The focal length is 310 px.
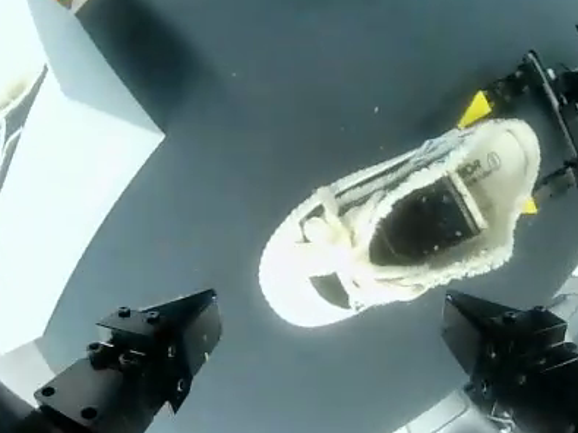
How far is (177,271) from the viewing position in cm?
28.6

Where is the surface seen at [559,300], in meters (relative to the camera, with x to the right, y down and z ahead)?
(0.864, 0.307, 0.697)

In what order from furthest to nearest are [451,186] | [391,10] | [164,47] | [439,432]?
[439,432]
[164,47]
[391,10]
[451,186]

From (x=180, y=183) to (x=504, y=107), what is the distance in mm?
296

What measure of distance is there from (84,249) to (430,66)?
0.42 m

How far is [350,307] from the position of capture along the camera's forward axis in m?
0.21

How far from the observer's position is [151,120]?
27.7cm

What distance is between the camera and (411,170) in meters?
0.18

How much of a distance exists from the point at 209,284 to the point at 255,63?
212mm

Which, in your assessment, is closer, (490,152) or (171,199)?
(490,152)

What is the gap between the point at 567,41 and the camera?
0.713ft

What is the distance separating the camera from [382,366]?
26.8cm

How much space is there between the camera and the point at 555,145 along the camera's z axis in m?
0.23

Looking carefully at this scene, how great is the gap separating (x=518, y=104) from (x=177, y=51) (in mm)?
359

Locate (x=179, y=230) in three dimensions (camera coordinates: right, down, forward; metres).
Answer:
(-0.105, 0.014, 0.283)

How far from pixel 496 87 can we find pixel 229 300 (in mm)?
302

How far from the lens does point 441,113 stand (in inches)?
9.75

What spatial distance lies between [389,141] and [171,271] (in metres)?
0.24

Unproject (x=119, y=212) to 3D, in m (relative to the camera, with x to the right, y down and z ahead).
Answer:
(-0.179, 0.000, 0.291)

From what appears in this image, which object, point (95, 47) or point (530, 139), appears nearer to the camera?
point (530, 139)

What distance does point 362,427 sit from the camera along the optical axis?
10.85 inches

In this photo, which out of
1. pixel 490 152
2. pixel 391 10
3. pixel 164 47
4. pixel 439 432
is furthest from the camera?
pixel 439 432

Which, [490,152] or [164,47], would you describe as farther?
[164,47]
